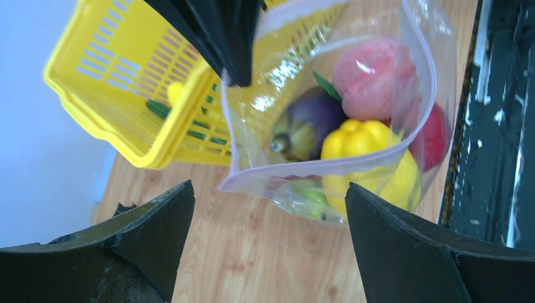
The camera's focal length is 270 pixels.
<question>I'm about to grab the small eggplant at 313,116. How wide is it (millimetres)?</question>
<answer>41</answer>
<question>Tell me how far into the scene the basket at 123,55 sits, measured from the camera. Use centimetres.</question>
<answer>49.0</answer>
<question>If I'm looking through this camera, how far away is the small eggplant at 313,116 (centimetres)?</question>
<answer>22.8</answer>
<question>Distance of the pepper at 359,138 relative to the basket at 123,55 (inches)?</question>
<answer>18.5</answer>
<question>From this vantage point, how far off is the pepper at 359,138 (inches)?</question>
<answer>8.2</answer>
